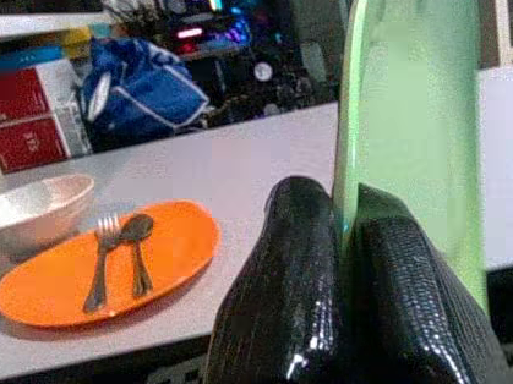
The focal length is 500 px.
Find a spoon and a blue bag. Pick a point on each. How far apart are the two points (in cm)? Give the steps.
Spoon: at (138, 228), depth ≈ 56.2 cm
Blue bag: at (137, 92), depth ≈ 110.3 cm
Offset in the image plane ≈ 28.3 cm
Depth offset = 110.3 - 56.2 = 54.1 cm
Distance = √(offset in the image plane² + depth offset²) = √(28.3² + 54.1²) = 61.1 cm
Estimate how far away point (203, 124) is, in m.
1.14
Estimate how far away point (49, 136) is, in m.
1.04
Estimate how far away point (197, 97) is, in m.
1.14
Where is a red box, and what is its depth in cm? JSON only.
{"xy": [20, 129], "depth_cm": 103.5}
